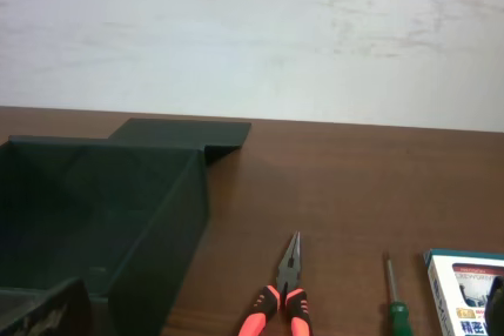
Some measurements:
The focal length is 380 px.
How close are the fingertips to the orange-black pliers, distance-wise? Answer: Roughly 22.0 cm.
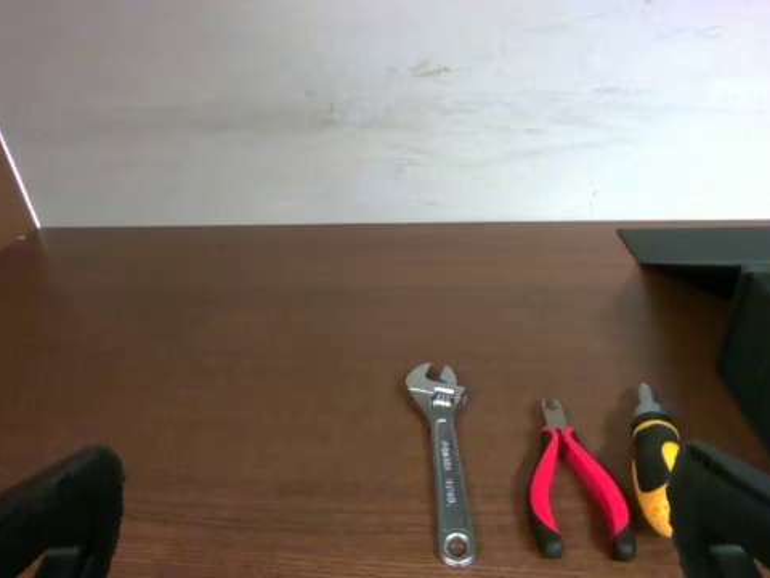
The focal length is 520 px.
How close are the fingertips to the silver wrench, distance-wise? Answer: Roughly 25.6 cm.
